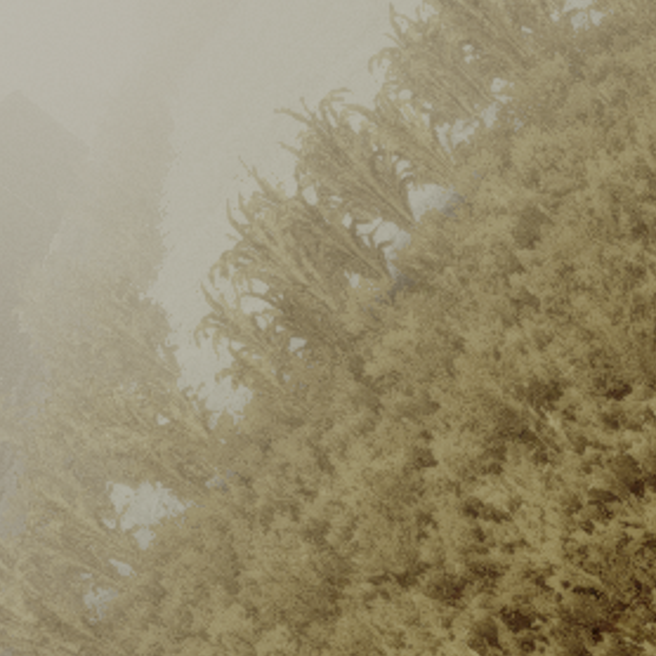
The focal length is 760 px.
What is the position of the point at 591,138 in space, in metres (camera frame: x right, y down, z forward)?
(2.01, -1.48, 6.39)

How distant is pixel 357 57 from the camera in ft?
55.6

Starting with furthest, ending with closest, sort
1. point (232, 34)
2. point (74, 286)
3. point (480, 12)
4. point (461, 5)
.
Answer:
point (232, 34) > point (74, 286) > point (461, 5) > point (480, 12)

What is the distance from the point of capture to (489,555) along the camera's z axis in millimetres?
4957

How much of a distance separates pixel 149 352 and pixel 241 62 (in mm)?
18305

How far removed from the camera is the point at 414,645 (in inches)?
188

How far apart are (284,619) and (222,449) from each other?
226 centimetres

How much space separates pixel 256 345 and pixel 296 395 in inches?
34.2

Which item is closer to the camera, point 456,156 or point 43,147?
point 456,156

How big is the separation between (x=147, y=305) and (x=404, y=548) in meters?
9.27

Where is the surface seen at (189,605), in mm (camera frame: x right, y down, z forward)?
(-1346, 2658, 7004)

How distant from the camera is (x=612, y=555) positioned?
4.34 meters

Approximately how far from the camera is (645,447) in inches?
186

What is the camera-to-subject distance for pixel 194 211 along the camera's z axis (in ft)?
65.1

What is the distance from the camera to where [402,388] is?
23.7 ft

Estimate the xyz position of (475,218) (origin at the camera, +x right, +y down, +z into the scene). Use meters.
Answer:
(1.28, -0.98, 7.17)

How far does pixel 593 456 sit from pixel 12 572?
706 centimetres

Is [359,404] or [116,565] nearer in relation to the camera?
[359,404]

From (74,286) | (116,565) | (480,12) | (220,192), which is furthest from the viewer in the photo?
(220,192)

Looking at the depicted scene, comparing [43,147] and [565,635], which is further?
[43,147]

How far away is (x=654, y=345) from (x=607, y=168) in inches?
68.0

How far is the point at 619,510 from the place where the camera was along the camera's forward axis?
466cm

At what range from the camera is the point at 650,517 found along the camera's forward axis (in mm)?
3959
